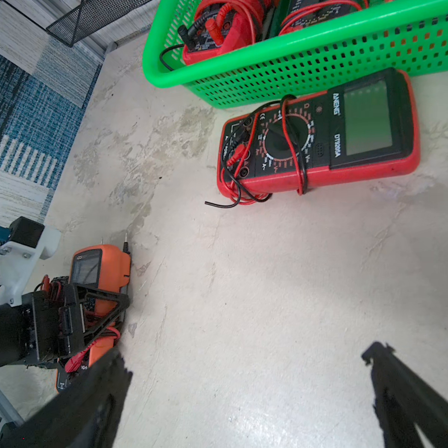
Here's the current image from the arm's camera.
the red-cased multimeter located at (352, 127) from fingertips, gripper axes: right by 0.090 metres; up by 0.057 metres; forward by 0.167 metres
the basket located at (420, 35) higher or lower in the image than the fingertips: higher
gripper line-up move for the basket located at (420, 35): right by 0.125 metres; up by 0.118 metres
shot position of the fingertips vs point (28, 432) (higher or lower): higher
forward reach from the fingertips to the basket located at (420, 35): 0.160 metres
